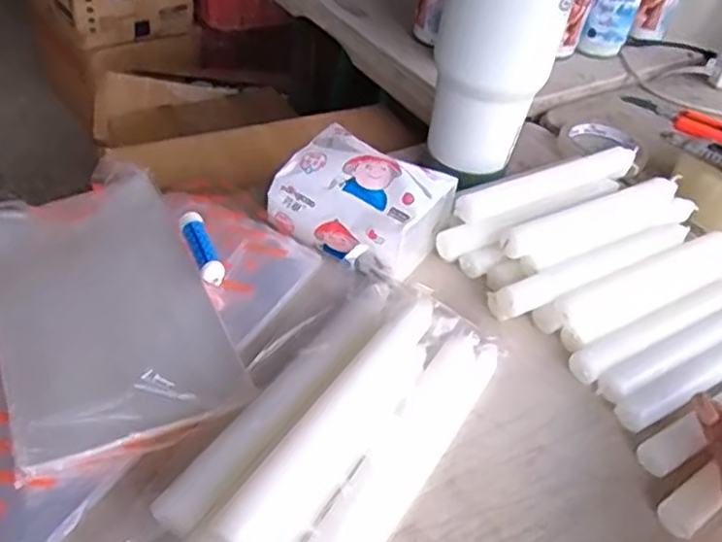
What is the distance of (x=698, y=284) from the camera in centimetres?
54.2

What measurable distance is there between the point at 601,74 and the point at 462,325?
549 mm

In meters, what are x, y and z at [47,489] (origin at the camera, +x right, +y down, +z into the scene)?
(-0.164, 0.114, 0.354)

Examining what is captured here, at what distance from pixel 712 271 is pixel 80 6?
1536 mm

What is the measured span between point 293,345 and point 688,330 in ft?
0.981

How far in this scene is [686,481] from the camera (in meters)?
0.410

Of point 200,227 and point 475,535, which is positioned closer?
point 475,535

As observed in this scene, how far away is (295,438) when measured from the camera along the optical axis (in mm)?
346

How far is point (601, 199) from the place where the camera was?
564mm

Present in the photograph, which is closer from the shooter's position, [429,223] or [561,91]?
[429,223]

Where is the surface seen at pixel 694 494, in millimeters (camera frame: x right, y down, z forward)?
(198, 133, 404)

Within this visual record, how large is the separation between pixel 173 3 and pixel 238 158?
3.692 feet

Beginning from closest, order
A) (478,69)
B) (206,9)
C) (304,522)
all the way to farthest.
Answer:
(304,522), (478,69), (206,9)

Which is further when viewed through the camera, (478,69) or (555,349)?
(478,69)

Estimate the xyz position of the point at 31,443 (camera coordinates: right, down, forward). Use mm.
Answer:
(-177, 93, 365)

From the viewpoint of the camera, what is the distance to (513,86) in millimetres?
560

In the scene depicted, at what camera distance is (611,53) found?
0.887 meters

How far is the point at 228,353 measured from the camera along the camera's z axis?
17.41 inches

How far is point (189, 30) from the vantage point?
1.804 metres

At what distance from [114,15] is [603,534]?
1.643 m

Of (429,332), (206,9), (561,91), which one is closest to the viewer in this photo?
(429,332)

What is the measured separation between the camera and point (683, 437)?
1.404ft

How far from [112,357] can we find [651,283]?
398 millimetres
